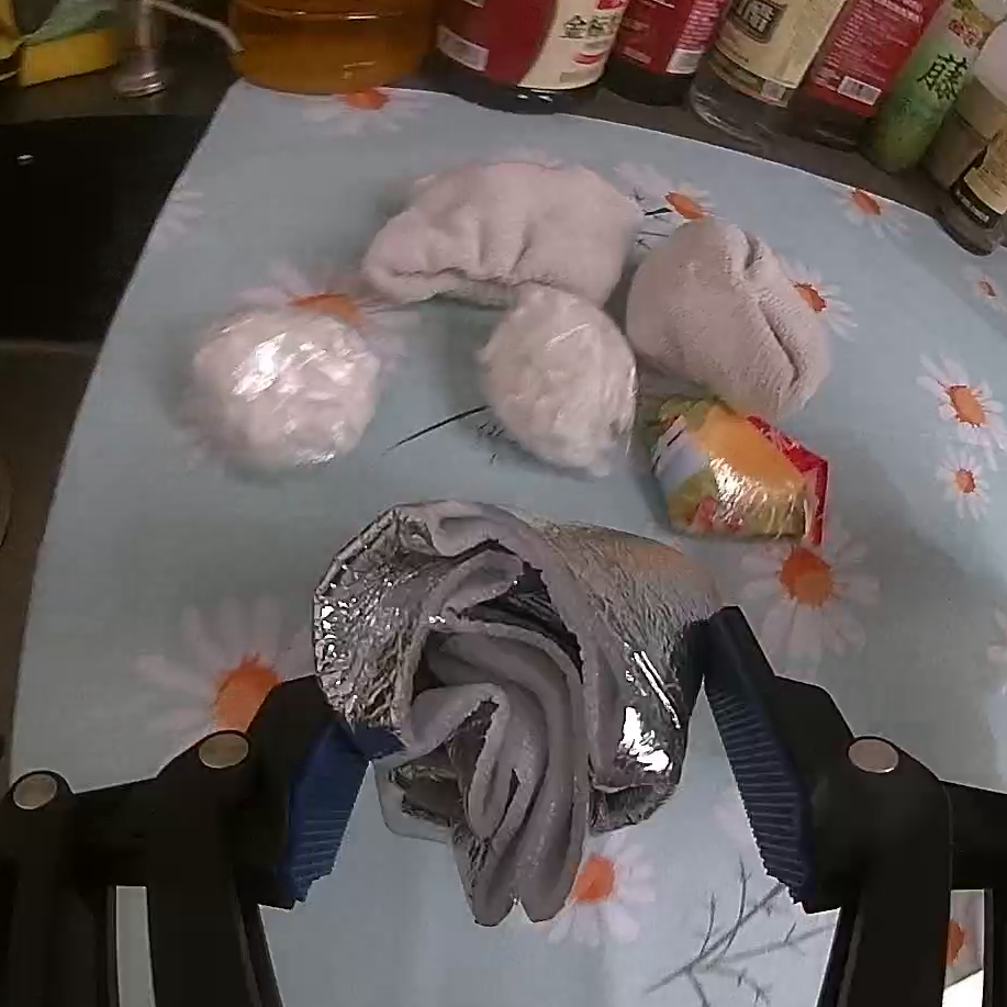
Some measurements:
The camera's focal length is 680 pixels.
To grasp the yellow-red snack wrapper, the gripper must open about 41 millimeters.
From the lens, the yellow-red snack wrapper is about 215 millimeters away.
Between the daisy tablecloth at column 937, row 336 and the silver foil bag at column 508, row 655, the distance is 336 millimeters.
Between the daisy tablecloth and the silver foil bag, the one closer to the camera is the silver foil bag.
